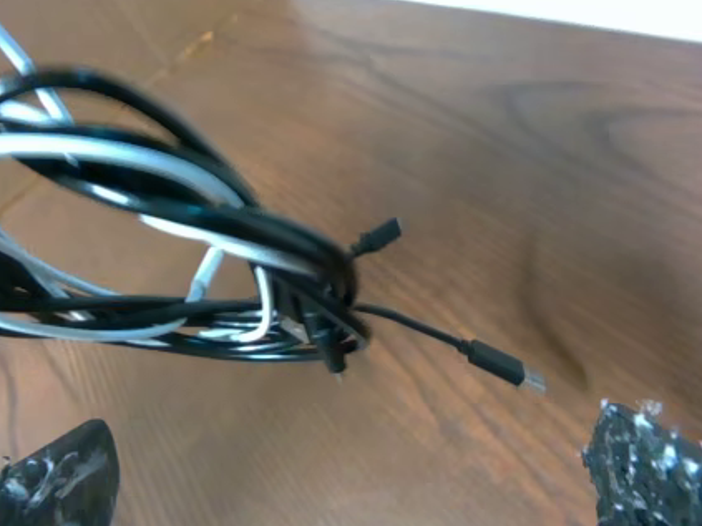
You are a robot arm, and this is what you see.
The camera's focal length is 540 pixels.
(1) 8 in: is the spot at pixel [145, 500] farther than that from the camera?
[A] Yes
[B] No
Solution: A
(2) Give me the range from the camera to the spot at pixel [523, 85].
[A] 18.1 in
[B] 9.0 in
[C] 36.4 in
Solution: A
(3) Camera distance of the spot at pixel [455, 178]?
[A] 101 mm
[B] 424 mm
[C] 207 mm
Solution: B
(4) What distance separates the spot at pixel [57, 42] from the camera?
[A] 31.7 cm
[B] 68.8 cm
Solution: B
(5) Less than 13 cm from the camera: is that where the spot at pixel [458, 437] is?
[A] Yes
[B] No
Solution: B
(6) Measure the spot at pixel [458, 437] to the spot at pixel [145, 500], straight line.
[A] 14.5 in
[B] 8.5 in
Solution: B
